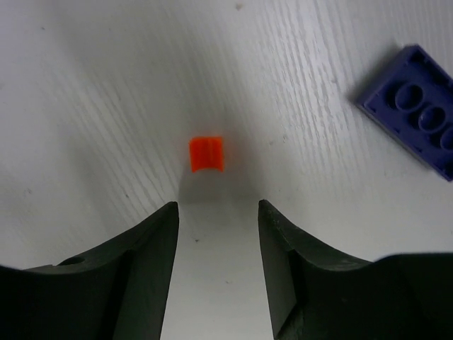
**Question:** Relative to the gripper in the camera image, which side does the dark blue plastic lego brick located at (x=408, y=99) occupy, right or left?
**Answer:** right

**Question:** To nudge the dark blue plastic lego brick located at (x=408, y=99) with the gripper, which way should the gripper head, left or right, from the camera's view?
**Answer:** right

